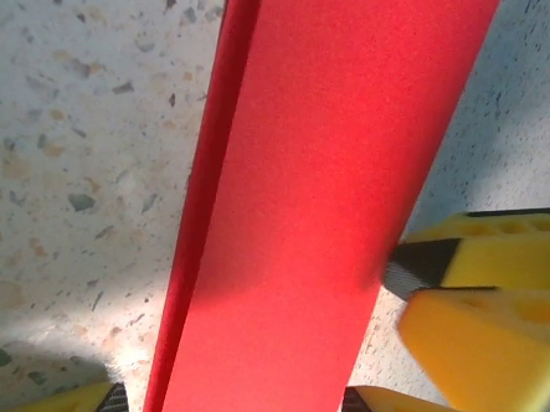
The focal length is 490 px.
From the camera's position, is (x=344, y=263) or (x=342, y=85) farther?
(x=344, y=263)

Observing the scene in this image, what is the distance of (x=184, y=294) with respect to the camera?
0.309ft

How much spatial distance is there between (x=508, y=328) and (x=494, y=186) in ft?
0.478

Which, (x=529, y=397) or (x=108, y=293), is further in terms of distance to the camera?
(x=529, y=397)

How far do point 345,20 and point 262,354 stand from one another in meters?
0.082

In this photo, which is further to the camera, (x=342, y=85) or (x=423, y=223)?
(x=423, y=223)

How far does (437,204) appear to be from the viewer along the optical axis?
18.9cm

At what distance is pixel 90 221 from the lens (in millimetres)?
72

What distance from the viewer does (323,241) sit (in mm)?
127

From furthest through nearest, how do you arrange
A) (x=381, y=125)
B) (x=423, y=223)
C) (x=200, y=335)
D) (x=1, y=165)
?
(x=423, y=223), (x=381, y=125), (x=200, y=335), (x=1, y=165)

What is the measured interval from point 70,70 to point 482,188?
0.672ft

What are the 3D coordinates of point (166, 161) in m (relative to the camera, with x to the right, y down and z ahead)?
(-0.018, -0.007, 0.080)

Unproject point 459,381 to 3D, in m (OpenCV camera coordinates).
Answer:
(0.046, 0.044, 0.122)

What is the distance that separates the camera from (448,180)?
18.9 cm

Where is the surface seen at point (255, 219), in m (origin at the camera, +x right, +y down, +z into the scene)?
(-0.004, 0.003, 0.101)

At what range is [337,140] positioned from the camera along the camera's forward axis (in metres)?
0.114

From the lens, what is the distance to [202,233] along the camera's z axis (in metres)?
0.091

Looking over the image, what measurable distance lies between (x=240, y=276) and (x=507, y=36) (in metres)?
0.135

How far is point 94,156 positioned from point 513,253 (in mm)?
136

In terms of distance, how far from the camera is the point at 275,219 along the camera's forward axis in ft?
0.349

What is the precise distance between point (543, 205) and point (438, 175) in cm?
22.4

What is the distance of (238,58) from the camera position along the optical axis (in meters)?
0.083

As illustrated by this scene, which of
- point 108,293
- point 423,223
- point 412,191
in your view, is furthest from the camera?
point 423,223
